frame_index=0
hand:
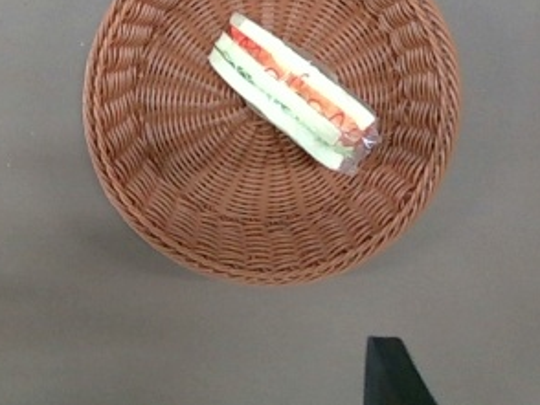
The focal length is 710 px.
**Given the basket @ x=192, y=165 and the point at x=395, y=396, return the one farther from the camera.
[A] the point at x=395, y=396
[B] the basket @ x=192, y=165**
B

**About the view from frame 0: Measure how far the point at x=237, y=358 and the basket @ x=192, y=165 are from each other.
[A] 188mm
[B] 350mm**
A

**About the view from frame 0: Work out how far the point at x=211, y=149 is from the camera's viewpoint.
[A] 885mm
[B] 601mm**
B

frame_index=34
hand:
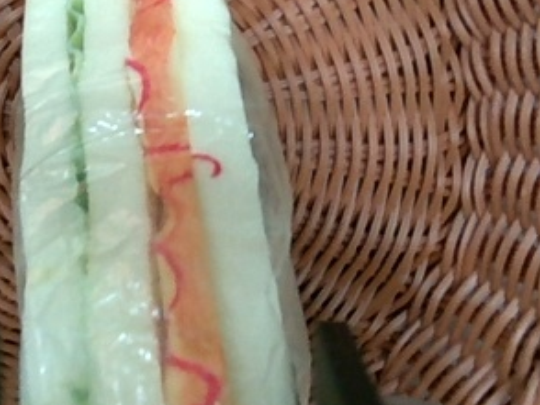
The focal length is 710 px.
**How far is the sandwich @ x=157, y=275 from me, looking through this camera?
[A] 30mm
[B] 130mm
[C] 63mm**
B

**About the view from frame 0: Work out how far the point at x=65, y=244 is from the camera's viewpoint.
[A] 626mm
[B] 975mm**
A

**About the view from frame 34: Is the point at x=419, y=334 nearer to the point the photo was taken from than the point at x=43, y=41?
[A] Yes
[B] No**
B

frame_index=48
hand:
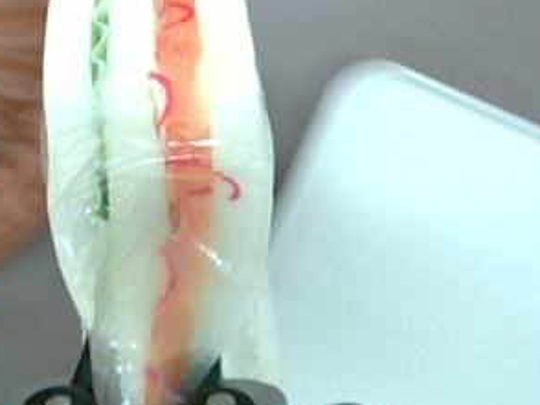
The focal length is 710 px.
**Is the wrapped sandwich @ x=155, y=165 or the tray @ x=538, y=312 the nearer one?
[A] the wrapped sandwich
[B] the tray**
A

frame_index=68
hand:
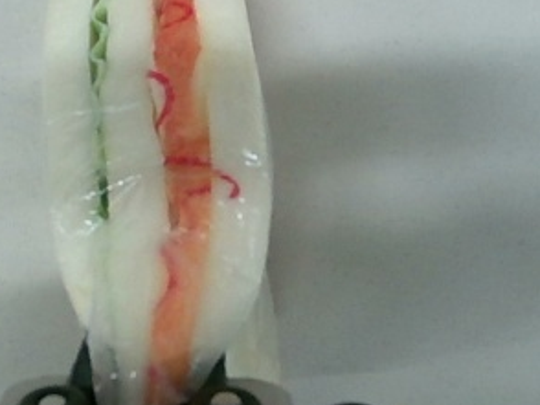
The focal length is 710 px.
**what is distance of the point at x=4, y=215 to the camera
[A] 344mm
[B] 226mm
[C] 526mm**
B

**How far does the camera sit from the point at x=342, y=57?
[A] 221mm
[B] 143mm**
A

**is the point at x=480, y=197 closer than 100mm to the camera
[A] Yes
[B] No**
B

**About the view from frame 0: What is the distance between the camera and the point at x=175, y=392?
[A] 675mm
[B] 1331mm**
A

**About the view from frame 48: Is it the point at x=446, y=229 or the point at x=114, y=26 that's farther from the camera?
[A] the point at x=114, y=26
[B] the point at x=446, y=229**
B

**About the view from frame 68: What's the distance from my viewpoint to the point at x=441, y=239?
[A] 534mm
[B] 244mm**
B

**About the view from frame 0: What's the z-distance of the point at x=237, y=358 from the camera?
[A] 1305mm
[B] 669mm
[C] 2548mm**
B

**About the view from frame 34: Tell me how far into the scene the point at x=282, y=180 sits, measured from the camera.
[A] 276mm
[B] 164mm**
B

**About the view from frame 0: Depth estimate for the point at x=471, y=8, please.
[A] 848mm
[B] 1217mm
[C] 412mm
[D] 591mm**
D

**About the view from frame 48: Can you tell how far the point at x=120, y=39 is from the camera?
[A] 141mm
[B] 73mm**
A

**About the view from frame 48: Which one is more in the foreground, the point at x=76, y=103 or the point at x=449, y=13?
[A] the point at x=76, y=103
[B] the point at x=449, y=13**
A

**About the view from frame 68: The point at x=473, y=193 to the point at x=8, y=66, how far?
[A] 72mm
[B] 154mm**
B

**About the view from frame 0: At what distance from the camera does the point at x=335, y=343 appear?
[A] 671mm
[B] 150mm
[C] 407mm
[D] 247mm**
A

